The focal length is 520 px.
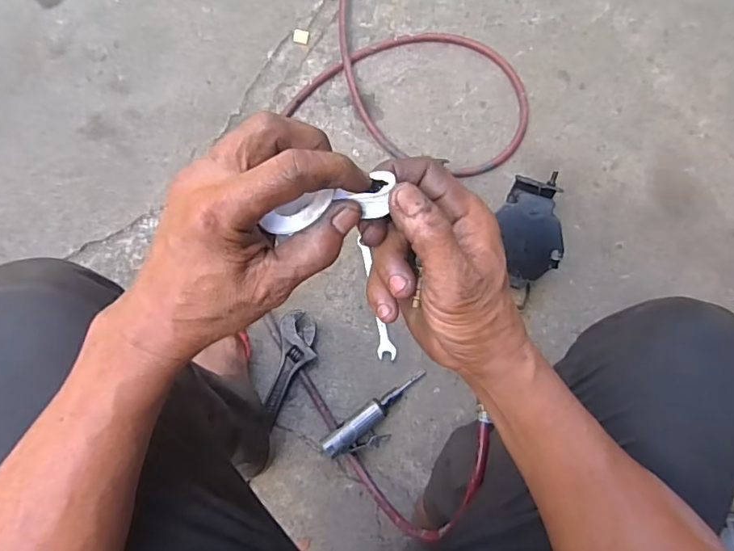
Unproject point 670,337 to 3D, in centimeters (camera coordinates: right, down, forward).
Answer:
(22.0, 4.5, 35.8)

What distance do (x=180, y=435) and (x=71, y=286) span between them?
12.4cm

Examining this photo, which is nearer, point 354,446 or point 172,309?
point 172,309

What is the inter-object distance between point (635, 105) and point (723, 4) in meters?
0.258

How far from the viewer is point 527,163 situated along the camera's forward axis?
822 mm

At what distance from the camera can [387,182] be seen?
27.5cm

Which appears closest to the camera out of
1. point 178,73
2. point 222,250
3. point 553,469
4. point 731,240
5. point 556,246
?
point 222,250

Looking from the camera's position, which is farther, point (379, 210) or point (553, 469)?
point (553, 469)

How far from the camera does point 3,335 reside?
32.2cm

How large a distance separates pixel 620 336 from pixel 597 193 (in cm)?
48.8

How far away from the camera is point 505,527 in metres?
0.405

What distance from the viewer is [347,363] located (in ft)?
2.554

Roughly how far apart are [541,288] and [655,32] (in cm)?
49.1

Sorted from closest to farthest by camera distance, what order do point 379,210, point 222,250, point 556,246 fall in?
point 222,250
point 379,210
point 556,246

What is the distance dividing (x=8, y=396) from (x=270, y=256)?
0.186 metres

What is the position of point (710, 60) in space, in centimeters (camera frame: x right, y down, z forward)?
(58.5, -36.5, 83.7)

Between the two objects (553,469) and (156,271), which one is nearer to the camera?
(156,271)

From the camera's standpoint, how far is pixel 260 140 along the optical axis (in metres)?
0.263

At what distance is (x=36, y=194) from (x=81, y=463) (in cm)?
70.8

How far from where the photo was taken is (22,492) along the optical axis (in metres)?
0.274

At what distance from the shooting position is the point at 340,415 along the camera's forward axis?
2.505 ft

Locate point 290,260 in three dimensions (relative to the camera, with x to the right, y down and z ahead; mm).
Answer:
(-38, -8, 264)

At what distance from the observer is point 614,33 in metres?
0.846
